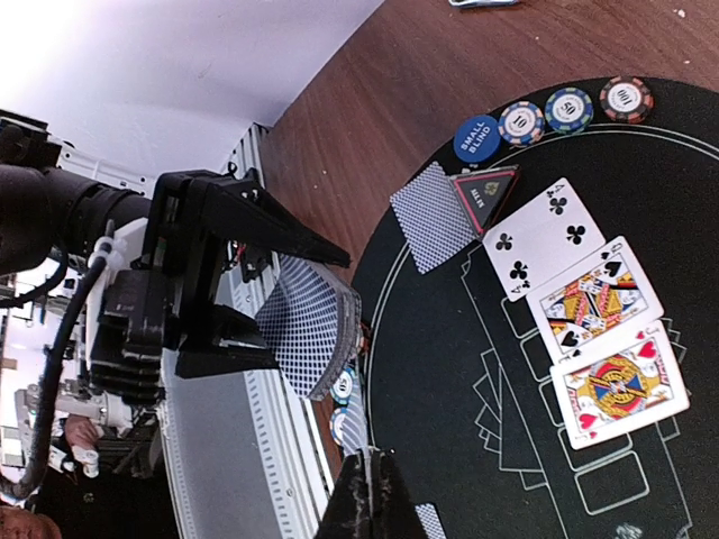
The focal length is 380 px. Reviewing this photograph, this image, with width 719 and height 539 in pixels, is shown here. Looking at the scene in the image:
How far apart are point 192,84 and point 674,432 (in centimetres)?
76.0

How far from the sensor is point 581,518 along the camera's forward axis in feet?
0.63

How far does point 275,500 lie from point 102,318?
1.400 ft

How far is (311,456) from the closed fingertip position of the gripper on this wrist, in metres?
0.34

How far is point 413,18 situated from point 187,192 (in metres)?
0.41

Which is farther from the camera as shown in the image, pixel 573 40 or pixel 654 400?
pixel 573 40

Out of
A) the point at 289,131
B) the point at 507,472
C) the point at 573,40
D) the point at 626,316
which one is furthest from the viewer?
the point at 289,131

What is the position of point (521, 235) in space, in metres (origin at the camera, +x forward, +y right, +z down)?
(0.275, 0.120, -0.024)

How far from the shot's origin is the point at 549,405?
23.4 cm

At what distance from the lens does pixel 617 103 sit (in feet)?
0.73

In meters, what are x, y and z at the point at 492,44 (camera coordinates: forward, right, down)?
(0.327, 0.129, -0.225)

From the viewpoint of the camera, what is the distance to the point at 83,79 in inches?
18.42

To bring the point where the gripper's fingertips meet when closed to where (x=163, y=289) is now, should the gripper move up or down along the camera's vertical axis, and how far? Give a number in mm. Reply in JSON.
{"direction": "up", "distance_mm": 46}

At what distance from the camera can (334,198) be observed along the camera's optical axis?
1.478ft

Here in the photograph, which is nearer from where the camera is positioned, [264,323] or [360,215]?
[264,323]

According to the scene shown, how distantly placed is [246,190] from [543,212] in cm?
21.0

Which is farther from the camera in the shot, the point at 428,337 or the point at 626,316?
the point at 428,337

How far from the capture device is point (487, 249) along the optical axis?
29.5cm

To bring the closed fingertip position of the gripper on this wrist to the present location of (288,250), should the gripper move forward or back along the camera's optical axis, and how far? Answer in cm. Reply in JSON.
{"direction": "forward", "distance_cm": 8.9}

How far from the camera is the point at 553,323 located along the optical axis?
24.4cm

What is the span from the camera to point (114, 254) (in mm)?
124

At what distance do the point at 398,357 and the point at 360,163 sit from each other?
0.737 feet

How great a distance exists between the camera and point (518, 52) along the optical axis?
30.4 cm

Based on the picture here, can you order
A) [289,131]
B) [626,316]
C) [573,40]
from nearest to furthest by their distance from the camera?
1. [626,316]
2. [573,40]
3. [289,131]

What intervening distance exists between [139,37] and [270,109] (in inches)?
11.08

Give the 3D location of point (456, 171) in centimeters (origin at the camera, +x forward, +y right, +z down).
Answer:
(33.0, 8.2, -8.5)

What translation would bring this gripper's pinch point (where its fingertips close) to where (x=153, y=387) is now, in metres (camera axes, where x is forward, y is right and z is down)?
(0.012, -0.069, -0.016)
